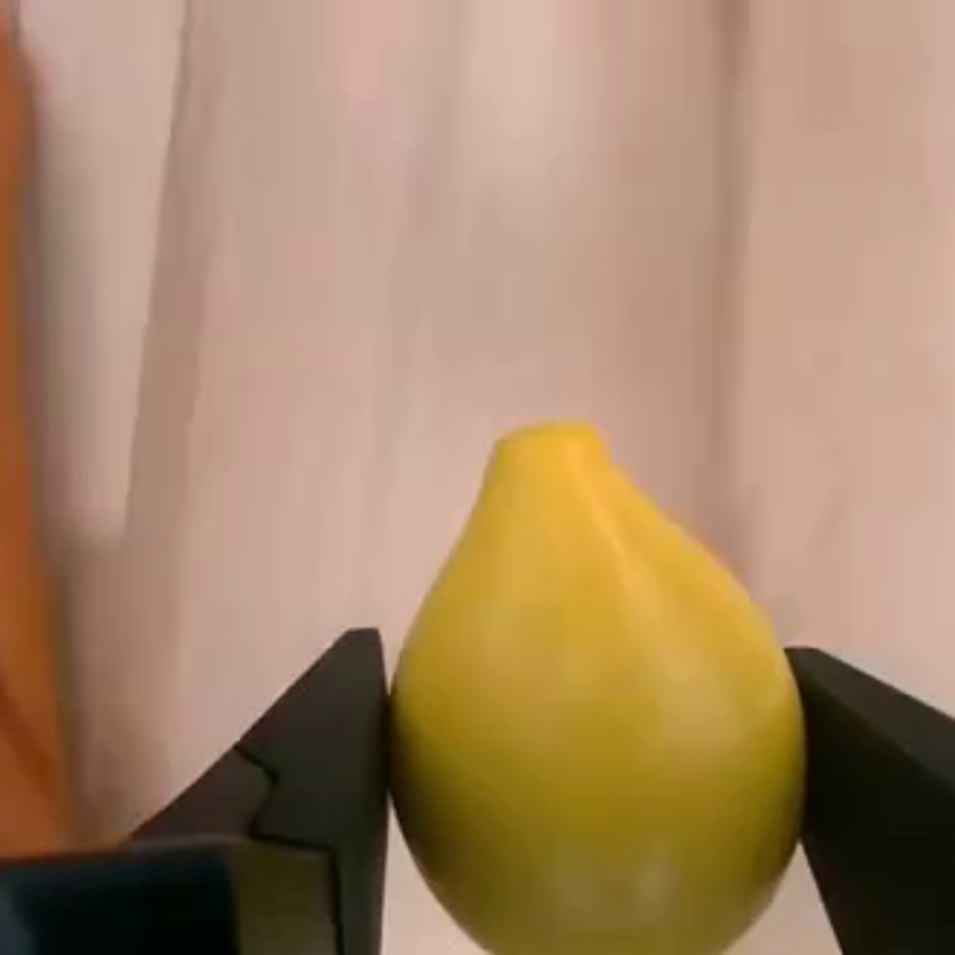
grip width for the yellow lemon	1.8 inches
